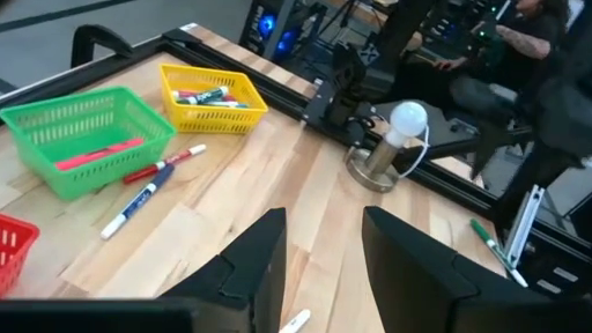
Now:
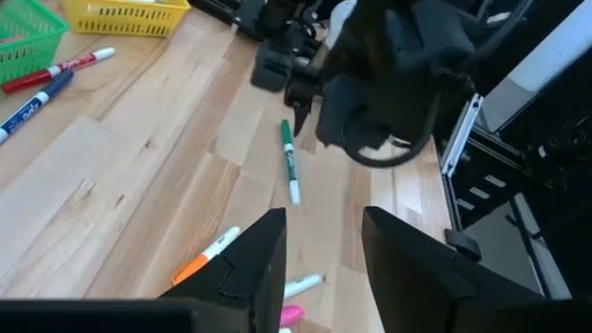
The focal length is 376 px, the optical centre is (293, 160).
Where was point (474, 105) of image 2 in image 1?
[535, 197]
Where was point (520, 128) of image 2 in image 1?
[591, 216]
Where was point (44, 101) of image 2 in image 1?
[153, 191]
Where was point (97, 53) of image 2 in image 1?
[192, 149]
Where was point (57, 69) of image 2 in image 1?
[162, 164]
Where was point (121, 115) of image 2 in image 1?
[210, 203]
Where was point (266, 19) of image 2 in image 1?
[331, 116]
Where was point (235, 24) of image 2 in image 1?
[303, 121]
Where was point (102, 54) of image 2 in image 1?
[196, 150]
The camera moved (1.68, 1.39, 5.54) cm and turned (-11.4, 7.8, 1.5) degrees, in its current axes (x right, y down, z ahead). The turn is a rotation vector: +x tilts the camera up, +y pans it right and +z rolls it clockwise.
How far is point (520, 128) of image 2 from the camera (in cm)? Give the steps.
Match in image 1: (591, 216)
Lens distortion: small
Without the rotation = (591, 216) rotated by (11.4, -7.8, -1.5) degrees = (514, 133)
Parallax in x = 514 - 520 = -6 px, too small to triangulate
Depth ≈ 287.7 cm
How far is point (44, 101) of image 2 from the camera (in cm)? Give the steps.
Match in image 1: (153, 191)
Lens distortion: small
Without the rotation = (153, 191) rotated by (11.4, -7.8, -1.5) degrees = (91, 120)
Parallax in x = 91 - 44 = 47 px
Pixels from centre = 91 - 293 = -202 px
Depth = (focal length * move right - pixels from centre * move ahead) / parallax = (376 * 1.68 - (-202) * 5.54) / 47 = (631.68 - (-1119.08)) / 47 = 1750.76 / 47 = 37.3 cm
